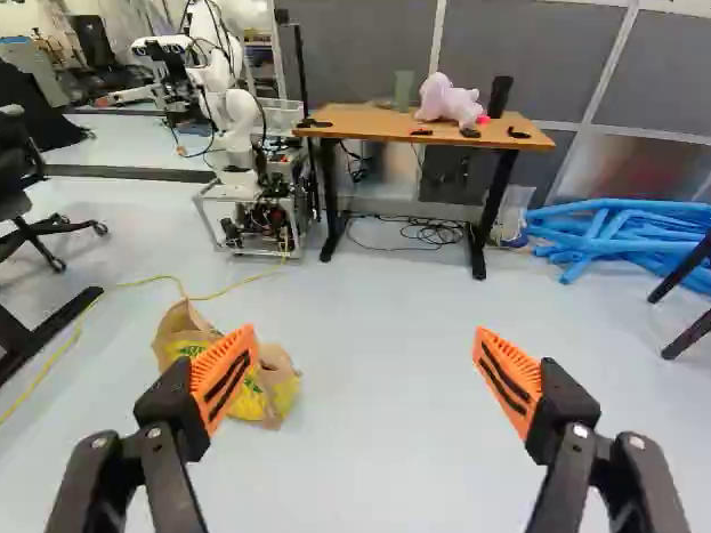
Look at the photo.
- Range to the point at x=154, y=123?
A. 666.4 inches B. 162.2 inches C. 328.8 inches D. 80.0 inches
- B
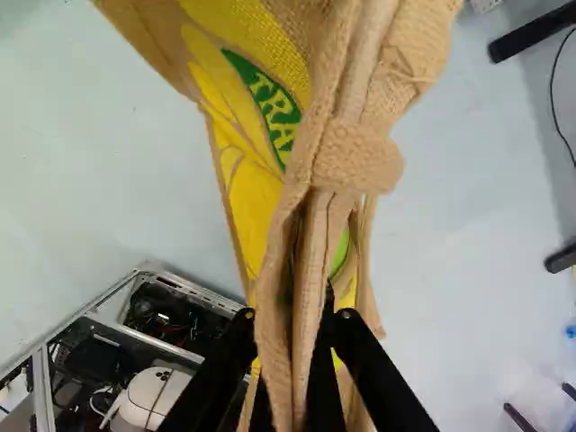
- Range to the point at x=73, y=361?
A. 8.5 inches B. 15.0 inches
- B
